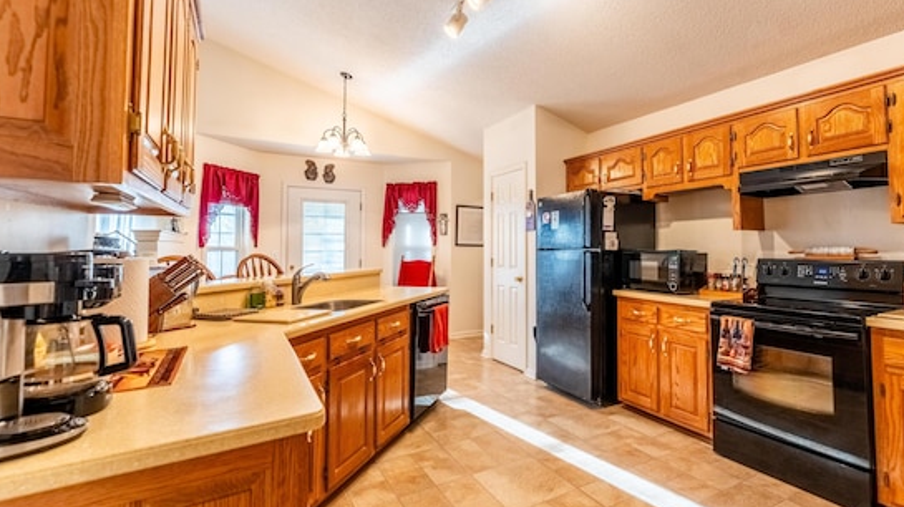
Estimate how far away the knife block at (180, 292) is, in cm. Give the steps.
Edges: (181, 256), (180, 327)
Actual size ≈ 30.0 cm
Apparent size = sqrt((181 - 180)^2 + (327 - 256)^2) = 71 px
Focal length ≈ 440 px
Depth = focal length * actual size / apparent size = 440 * 30.0 / 71 = 185.9 cm
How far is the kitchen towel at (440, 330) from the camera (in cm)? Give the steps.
Edges: (439, 305), (439, 352)
Actual size ≈ 34.7 cm
Apparent size = 352 - 305 = 47 px
Depth = focal length * actual size / apparent size = 440 * 34.7 / 47 = 324.9 cm
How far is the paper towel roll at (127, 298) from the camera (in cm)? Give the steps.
Edges: (140, 257), (138, 343)
Actual size ≈ 29.7 cm
Apparent size = sqrt((140 - 138)^2 + (343 - 257)^2) = 86 px
Depth = focal length * actual size / apparent size = 440 * 29.7 / 86 = 152.0 cm
